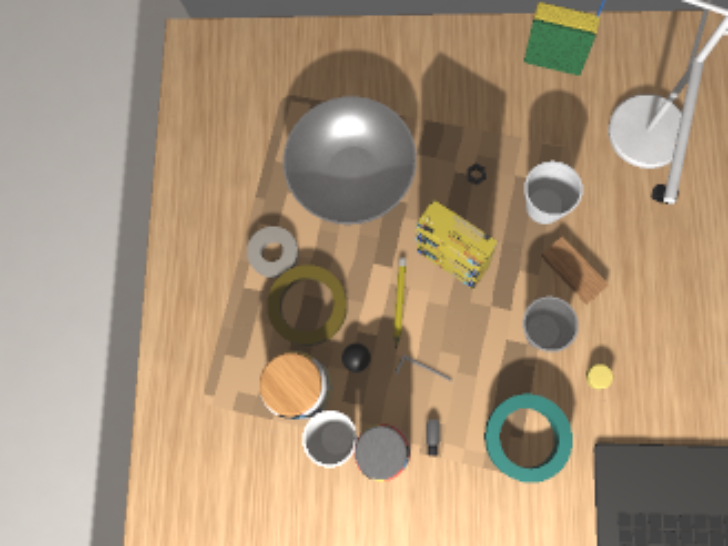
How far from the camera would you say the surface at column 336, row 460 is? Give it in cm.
approx. 113 cm
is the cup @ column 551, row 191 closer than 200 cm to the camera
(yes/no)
yes
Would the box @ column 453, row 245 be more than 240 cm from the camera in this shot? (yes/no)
no
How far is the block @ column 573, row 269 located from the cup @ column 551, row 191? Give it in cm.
approx. 12 cm
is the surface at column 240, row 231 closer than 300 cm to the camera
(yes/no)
yes
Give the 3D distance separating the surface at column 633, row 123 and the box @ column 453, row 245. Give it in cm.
approx. 37 cm
